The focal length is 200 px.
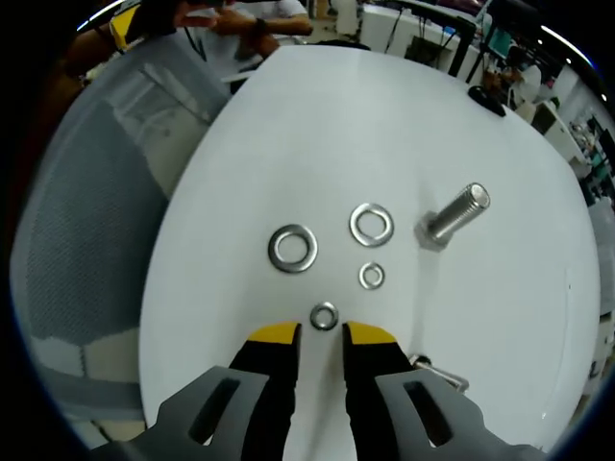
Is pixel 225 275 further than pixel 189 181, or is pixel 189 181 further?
pixel 189 181

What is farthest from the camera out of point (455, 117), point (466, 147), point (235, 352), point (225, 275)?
point (455, 117)

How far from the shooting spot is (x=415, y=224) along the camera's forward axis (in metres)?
0.151

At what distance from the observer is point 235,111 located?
0.207 metres

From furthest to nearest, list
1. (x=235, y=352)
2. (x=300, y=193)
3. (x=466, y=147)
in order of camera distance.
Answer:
(x=466, y=147) > (x=300, y=193) > (x=235, y=352)

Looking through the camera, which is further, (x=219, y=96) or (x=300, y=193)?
(x=219, y=96)

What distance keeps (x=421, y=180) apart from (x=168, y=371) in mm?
284

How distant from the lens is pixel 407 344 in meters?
0.119

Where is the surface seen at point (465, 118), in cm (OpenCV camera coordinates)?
(23.6, -18.1, 21.5)

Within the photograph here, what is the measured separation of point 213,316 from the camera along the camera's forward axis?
0.419 feet

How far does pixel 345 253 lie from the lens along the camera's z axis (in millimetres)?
144

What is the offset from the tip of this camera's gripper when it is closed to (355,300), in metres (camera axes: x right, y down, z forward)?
(0.023, -0.017, 0.006)

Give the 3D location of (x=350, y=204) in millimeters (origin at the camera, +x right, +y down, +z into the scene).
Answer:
(28, -24, 158)

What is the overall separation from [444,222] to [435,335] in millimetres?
84

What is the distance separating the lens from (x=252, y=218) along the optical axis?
0.507ft

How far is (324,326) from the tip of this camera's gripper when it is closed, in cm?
0.2

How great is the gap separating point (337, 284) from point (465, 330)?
0.385ft

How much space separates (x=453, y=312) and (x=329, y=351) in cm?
10.1

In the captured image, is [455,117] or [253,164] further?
[455,117]

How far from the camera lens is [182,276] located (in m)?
0.138

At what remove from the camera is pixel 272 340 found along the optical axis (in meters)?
0.084

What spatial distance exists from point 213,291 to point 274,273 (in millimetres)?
50

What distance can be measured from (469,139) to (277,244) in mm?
278

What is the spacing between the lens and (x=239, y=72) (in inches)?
17.12

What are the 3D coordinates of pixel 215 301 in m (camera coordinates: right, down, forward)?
(-0.073, 0.050, 0.132)

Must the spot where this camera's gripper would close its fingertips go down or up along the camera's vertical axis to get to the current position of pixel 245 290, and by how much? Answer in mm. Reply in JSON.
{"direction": "up", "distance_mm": 22}

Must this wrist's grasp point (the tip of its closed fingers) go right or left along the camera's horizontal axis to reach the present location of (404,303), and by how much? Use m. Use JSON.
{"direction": "right", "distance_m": 0.059}
